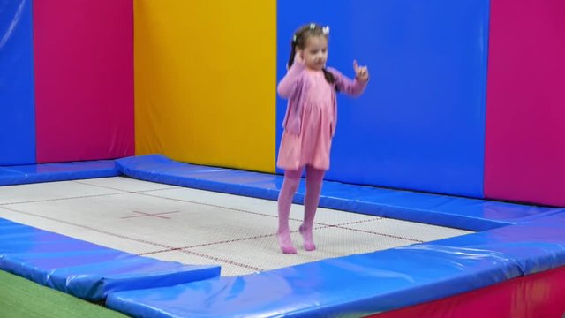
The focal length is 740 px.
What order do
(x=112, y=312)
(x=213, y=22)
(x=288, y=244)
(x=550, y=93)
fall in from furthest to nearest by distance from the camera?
(x=213, y=22) → (x=550, y=93) → (x=288, y=244) → (x=112, y=312)

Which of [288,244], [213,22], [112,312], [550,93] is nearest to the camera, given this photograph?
[112,312]

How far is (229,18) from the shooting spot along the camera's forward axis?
591 centimetres

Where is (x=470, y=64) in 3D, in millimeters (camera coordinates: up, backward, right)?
(561, -4383, 1114)

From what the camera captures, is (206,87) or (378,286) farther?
(206,87)

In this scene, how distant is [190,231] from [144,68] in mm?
3299

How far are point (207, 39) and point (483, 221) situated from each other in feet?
10.4

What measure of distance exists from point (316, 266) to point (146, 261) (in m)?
0.59

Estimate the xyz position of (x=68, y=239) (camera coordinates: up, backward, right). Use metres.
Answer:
(-0.33, -3.05, -0.88)

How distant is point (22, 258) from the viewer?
2668 mm

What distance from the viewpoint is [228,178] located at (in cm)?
536

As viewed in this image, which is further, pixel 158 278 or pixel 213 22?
pixel 213 22

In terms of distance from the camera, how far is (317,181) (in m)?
3.27

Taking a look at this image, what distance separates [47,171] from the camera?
18.9 feet

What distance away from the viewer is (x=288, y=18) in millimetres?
5410

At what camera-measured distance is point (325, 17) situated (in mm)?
5164

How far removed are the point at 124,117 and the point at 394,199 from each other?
10.8ft

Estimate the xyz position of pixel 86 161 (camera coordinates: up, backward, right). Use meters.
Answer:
(-0.02, -6.61, -1.74)

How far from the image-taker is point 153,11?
6641 millimetres

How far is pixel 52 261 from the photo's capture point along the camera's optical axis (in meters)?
2.60

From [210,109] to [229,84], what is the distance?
0.33 m

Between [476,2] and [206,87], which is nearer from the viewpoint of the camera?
[476,2]

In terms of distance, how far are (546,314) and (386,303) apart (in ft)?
3.07
